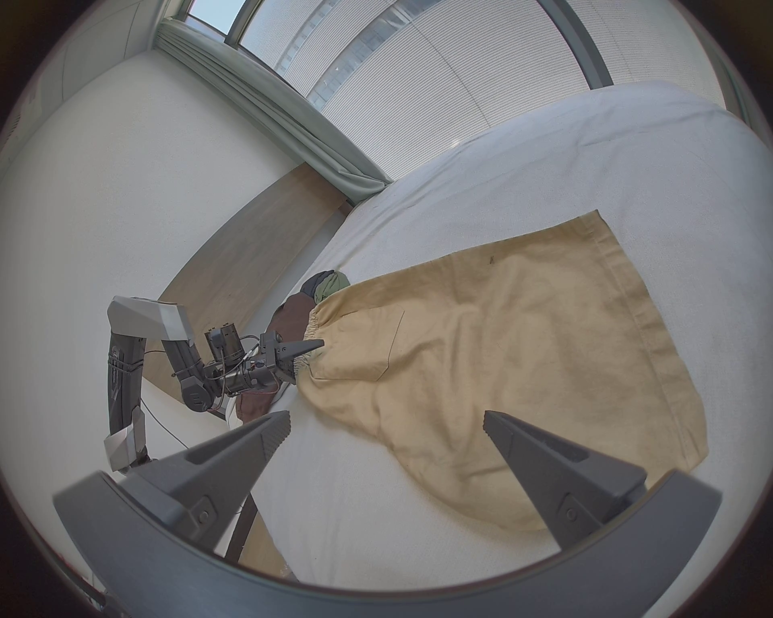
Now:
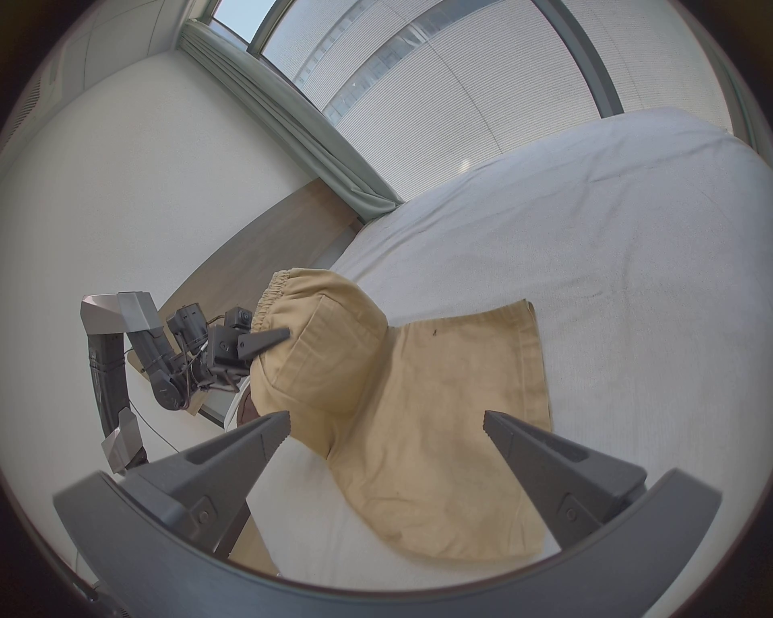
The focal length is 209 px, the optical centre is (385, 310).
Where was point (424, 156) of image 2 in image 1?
[411, 133]
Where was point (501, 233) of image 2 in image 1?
[491, 199]
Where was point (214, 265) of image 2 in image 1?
[204, 257]
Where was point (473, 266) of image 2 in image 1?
[463, 232]
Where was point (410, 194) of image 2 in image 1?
[399, 174]
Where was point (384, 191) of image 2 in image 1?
[372, 171]
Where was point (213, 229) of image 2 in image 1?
[201, 222]
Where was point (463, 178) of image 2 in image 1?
[451, 152]
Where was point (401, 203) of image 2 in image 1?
[390, 182]
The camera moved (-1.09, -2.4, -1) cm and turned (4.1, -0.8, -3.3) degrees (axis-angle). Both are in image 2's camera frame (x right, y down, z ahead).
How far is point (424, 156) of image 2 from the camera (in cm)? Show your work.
In image 1: (411, 133)
Lens distortion: too large to triangulate
Estimated depth ≈ 103.4 cm
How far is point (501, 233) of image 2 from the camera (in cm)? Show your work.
In image 1: (491, 199)
Lens distortion: too large to triangulate
Estimated depth ≈ 35.9 cm
